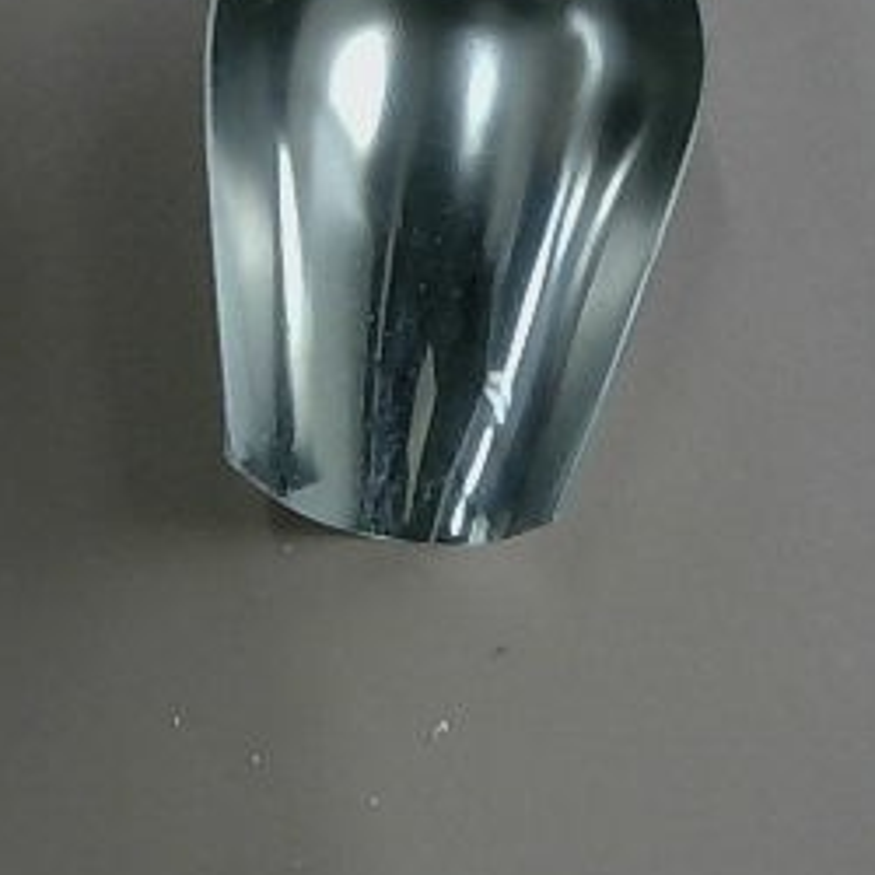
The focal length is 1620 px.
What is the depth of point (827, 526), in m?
0.35
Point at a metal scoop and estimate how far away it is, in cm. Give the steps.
Position in the image: (460, 33)
Edges: (211, 21), (698, 21)
Size in the image = 698 - 211 = 487 px
Actual size ≈ 9.4 cm
Distance = focal length × actual size / size in the image = 1620 × 9.4 / 487 = 31.3 cm
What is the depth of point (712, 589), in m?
0.35
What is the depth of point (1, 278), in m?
0.35
